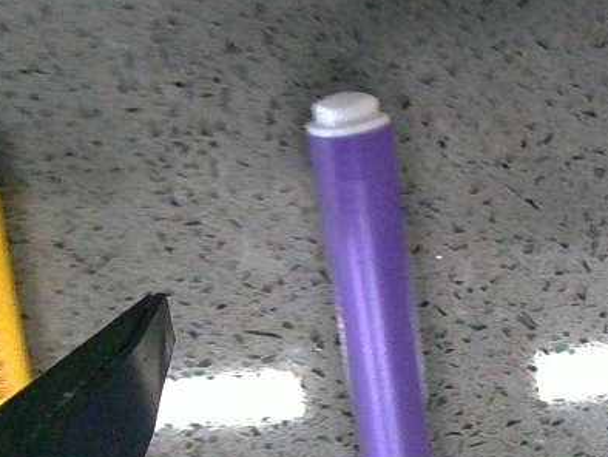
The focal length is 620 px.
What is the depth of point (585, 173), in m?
0.125
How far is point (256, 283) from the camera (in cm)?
13.7
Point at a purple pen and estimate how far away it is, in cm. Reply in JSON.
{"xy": [351, 136], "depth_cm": 11.4}
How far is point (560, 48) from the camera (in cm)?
11.9
